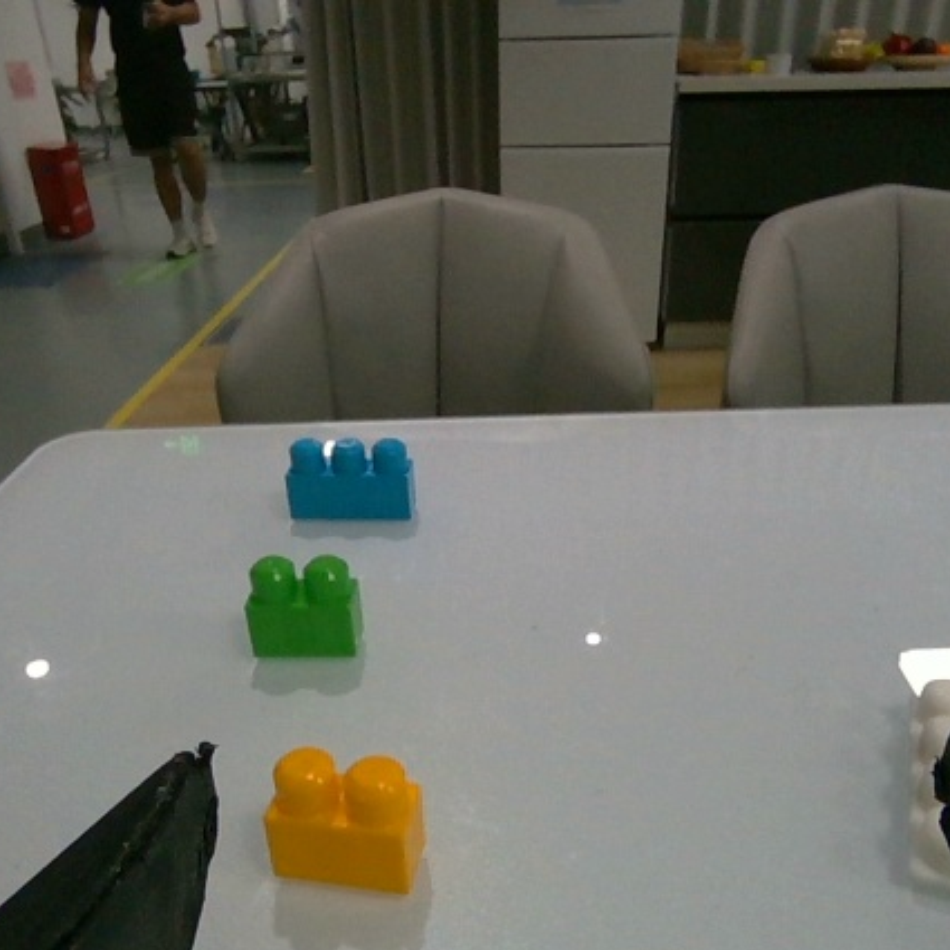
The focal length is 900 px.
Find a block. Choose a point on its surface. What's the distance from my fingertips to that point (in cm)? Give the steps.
Where the fingertips would meet: pixel (549, 737), depth ≈ 10.2 cm
Block: pixel (345, 828), depth ≈ 38.3 cm
Forward = object depth - fingertip depth = 38.3 - 10.2 = 28.1 cm
Right of the fingertips ≈ -6.3 cm
Down from the fingertips ≈ 9.8 cm
Total distance = sqrt(forward^2 + right^2 + down^2) = sqrt(28.1^2 + (-6.3)^2 + 9.8^2) = 30.4 cm
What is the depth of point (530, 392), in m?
1.014
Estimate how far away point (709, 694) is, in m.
0.517
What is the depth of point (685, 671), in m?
0.535
